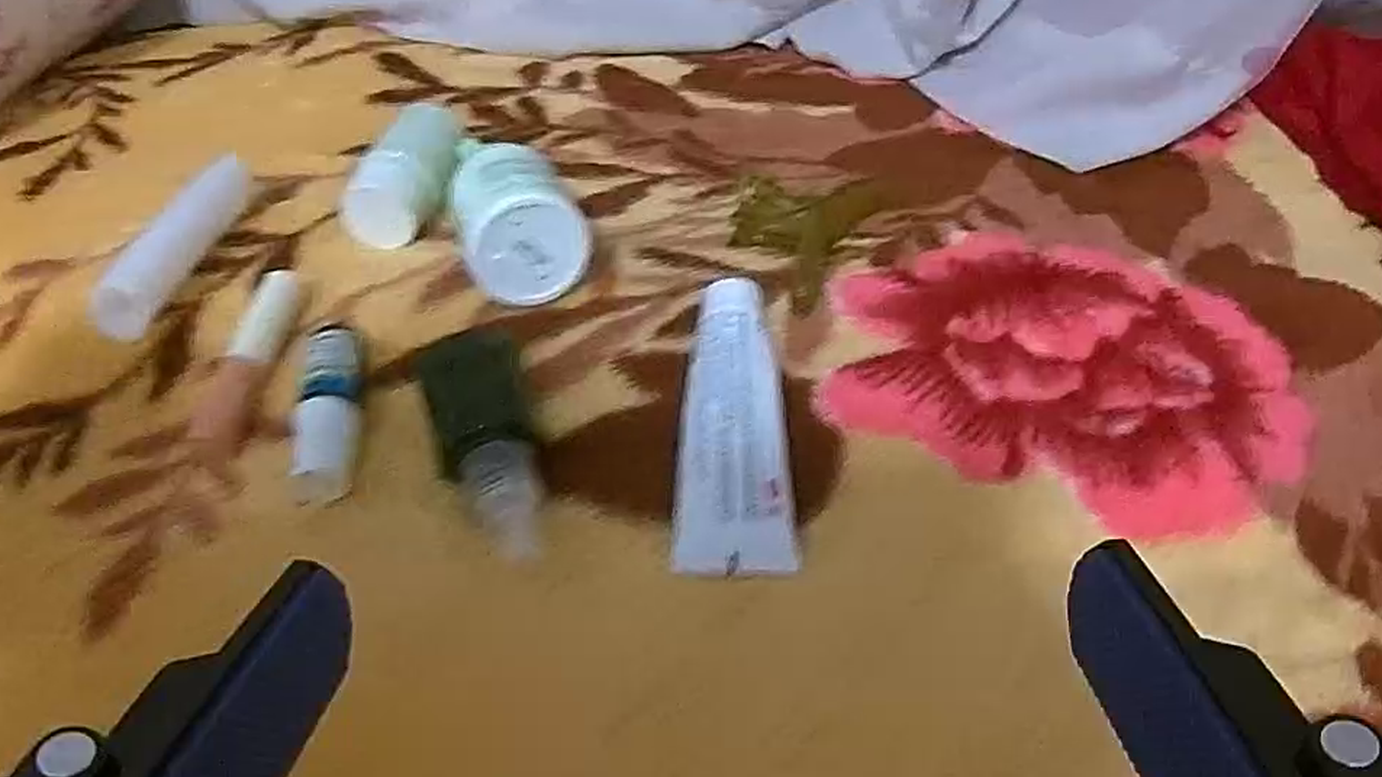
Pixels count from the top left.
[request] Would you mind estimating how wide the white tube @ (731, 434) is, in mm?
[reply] About 35 mm.
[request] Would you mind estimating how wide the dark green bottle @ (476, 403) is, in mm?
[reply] About 33 mm.
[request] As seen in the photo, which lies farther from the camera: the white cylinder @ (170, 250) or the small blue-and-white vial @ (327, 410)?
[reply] The white cylinder.
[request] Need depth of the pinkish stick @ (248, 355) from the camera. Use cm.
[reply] About 30.0 cm.
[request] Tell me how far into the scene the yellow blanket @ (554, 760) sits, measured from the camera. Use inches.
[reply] About 7.8 in.
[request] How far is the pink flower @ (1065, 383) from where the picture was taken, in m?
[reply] About 0.320 m.
